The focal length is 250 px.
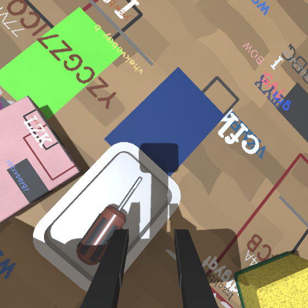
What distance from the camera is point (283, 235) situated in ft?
0.843

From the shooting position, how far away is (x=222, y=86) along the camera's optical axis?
25.7 cm

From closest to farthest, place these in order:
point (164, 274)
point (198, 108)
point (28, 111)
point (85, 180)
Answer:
point (28, 111) < point (85, 180) < point (164, 274) < point (198, 108)

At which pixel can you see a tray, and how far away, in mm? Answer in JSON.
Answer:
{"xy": [101, 194], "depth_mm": 219}

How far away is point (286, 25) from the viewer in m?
0.281

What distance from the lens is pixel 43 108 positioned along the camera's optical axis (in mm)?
218

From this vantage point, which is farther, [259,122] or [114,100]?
[259,122]

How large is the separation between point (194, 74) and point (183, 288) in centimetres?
20.6

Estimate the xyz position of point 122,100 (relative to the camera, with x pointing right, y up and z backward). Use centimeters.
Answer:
(-3.0, 5.0, -23.3)

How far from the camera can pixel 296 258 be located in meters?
0.238

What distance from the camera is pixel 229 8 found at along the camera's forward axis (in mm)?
267

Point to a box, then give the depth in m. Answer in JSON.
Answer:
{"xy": [29, 158], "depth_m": 0.179}

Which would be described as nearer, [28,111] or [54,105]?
[28,111]

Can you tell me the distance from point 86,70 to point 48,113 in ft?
0.172

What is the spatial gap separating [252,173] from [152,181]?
106 millimetres

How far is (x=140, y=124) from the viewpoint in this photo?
0.235 m

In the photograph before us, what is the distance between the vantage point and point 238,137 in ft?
0.838

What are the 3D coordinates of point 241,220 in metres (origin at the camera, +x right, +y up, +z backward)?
(0.088, -0.066, -0.248)

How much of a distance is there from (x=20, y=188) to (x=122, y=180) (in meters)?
0.082

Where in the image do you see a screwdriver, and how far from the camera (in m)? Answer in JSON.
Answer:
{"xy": [102, 232], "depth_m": 0.196}
